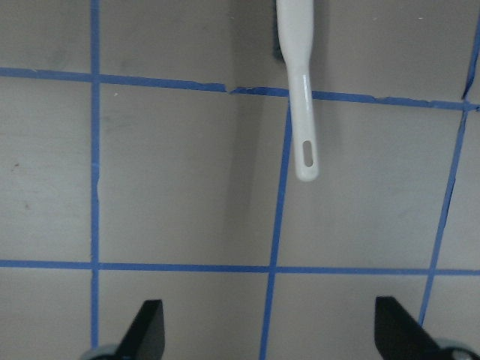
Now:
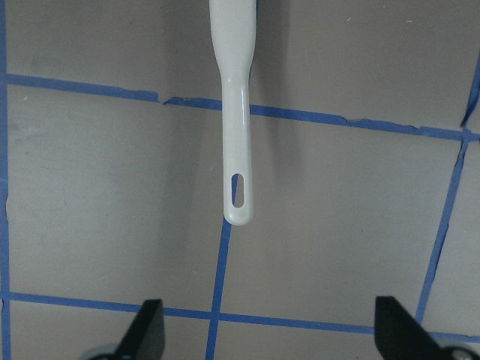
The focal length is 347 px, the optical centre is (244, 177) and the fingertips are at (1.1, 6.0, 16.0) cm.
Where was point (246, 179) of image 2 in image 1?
[314, 144]
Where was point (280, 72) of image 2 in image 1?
[323, 62]
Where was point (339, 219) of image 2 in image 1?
[371, 179]
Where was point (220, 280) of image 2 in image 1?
[276, 239]
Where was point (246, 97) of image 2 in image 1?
[309, 82]
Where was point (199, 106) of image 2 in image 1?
[259, 93]
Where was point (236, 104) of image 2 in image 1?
[301, 87]
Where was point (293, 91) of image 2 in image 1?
[333, 78]
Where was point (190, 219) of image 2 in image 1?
[252, 187]
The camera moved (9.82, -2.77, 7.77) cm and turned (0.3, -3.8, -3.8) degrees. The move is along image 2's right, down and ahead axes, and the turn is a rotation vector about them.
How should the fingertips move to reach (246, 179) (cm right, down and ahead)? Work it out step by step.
Same point in image 1: (314, 144)
Lens distortion: small
With the camera's turn undone = (314, 144) rotated by (-0.3, 3.8, 3.8) degrees = (340, 151)
Shift in x = 340 - 246 = 94 px
Pixels from centre = 340 - 244 = 96 px
Depth = (focal length * move right - pixels from centre * move ahead) / shift = (347 * 9.82 - 96 * 7.77) / 94 = (3407.54 - 745.92) / 94 = 2661.62 / 94 = 28.3 cm
Right of the camera = (x - centre x) * depth / focal length = (246 - 244) * 28.3 / 347 = 0.2 cm
Down from the camera = (y - centre y) * depth / focal length = (179 - 177) * 28.3 / 347 = 0.2 cm
Offset = (right, down, depth) - fingertips = (0.2, 0.2, 28.3) - (1.1, 6.0, 16.0) = (-0.9, -5.8, 12.3) cm
Is that point where the fingertips would close? no
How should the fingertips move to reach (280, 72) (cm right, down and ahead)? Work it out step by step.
Same point in image 1: (323, 62)
Lens distortion: small
With the camera's turn undone = (323, 62) rotated by (-0.3, 3.8, 3.8) degrees = (355, 68)
Shift in x = 355 - 280 = 75 px
Pixels from centre = 355 - 244 = 111 px
Depth = (focal length * move right - pixels from centre * move ahead) / shift = (347 * 9.82 - 111 * 7.77) / 75 = (3407.54 - 862.47) / 75 = 2545.07 / 75 = 33.9 cm
Right of the camera = (x - centre x) * depth / focal length = (280 - 244) * 33.9 / 347 = 3.5 cm
Down from the camera = (y - centre y) * depth / focal length = (72 - 177) * 33.9 / 347 = -10.3 cm
Offset = (right, down, depth) - fingertips = (3.5, -10.3, 33.9) - (1.1, 6.0, 16.0) = (2.4, -16.3, 17.9) cm
Is that point where the fingertips would close? no
